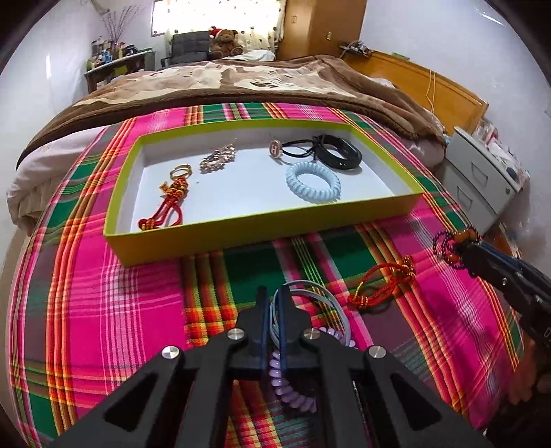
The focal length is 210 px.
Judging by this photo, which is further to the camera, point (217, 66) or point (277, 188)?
point (217, 66)

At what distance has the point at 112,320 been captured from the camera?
99mm

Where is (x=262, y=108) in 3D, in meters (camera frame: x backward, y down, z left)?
(-0.333, -0.233, 0.017)

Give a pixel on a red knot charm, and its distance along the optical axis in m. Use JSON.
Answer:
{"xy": [169, 203], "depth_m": 0.154}

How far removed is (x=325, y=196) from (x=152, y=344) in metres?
0.178

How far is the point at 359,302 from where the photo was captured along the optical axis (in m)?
0.126

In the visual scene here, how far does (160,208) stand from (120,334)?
101mm

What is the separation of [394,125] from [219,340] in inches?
30.58

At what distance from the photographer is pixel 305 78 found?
100.6 cm

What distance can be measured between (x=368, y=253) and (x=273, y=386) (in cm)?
12.1

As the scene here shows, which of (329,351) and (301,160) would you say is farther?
(301,160)

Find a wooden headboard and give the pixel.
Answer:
(430, 86)

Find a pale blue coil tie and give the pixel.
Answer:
[312,182]

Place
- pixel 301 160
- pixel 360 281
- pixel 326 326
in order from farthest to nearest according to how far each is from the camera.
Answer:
pixel 301 160
pixel 360 281
pixel 326 326

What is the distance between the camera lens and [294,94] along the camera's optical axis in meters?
0.472

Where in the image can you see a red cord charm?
(382, 282)

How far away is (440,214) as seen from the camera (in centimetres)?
21.4

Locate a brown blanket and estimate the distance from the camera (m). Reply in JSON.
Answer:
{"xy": [240, 82], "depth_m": 0.737}

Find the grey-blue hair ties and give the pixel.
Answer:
(310, 293)

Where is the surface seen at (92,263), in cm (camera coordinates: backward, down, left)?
(-11.9, 2.0, 13.9)

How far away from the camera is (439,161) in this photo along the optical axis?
66.6 cm

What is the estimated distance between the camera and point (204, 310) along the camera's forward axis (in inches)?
4.59

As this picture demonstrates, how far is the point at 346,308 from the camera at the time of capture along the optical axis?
12.8cm
